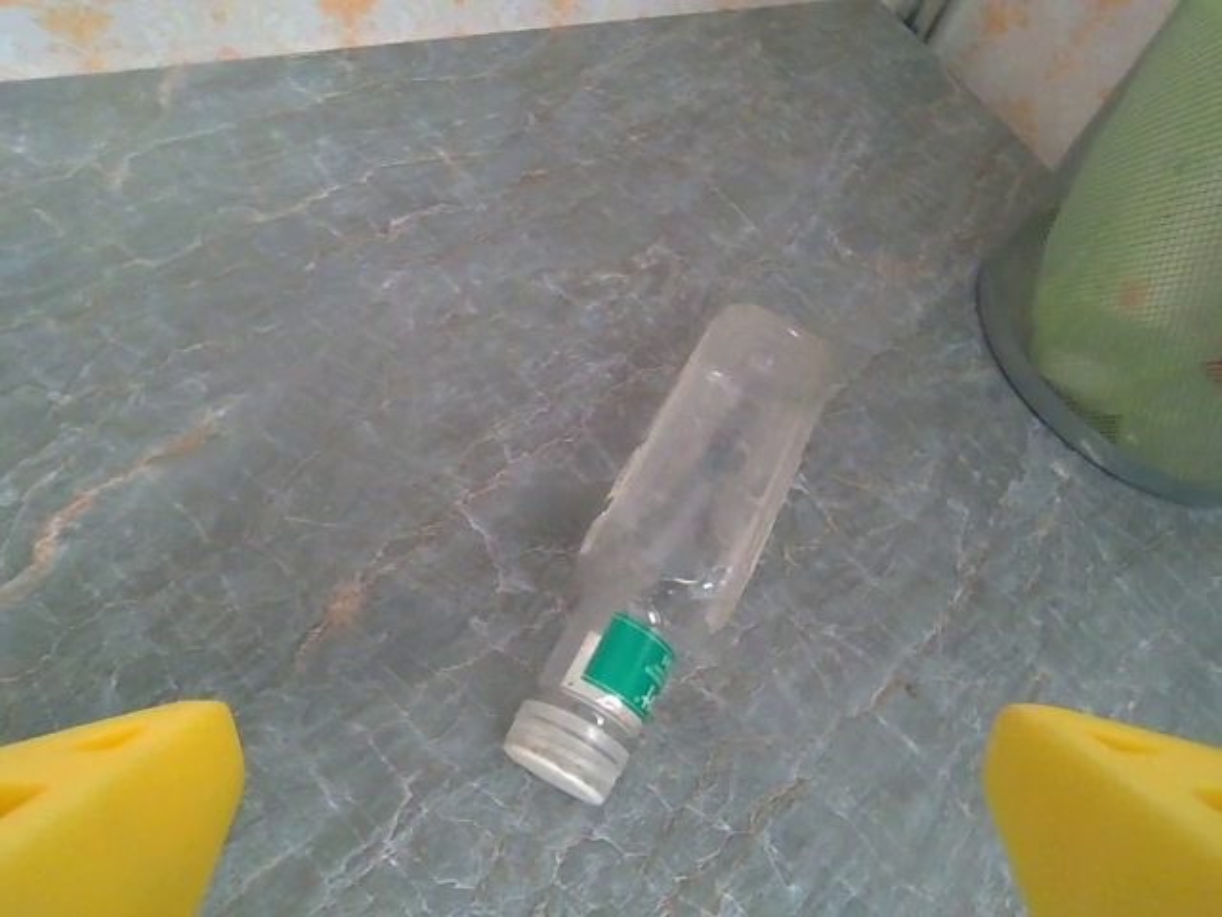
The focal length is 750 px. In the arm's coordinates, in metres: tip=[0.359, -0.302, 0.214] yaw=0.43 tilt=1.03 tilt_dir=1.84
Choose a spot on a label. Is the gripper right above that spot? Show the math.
Label: at (631, 663)
Spot straight below the gripper: (480, 857)
Offset right in the picture ≈ 0.042 m
Offset up in the picture ≈ 0.056 m
Picture right, in the arm's axes = (cos(yaw), sin(yaw)) = (cos(0.43), sin(0.43)) = (0.909, 0.417)
Picture up, in the arm's axes = (-sin(yaw), cos(yaw)) = (-0.417, 0.909)
Move = offset right * picture right + offset up * picture up = 0.042 * (0.909, 0.417) + 0.056 * (-0.417, 0.909) = (0.015, 0.068) m
Target = tip + move = (0.359, -0.302) + (0.015, 0.068) = (0.374, -0.234) m
Distance to move = sqrt(0.015^2 + 0.068^2) = 0.070 m
Lined up (within 0.02 m)? 0.070 >= 0.02, so no
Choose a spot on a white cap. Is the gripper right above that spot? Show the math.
White cap: at (554, 744)
Spot straight below the gripper: (480, 857)
Offset right in the picture ≈ 0.018 m
Offset up in the picture ≈ 0.030 m
Picture right, in the arm's axes = (cos(yaw), sin(yaw)) = (cos(0.43), sin(0.43)) = (0.909, 0.417)
Picture up, in the arm's axes = (-sin(yaw), cos(yaw)) = (-0.417, 0.909)
Move = offset right * picture right + offset up * picture up = 0.018 * (0.909, 0.417) + 0.030 * (-0.417, 0.909) = (0.004, 0.035) m
Target = tip + move = (0.359, -0.302) + (0.004, 0.035) = (0.363, -0.267) m
Distance to move = sqrt(0.004^2 + 0.035^2) = 0.035 m
Lined up (within 0.02 m)? 0.035 >= 0.02, so no
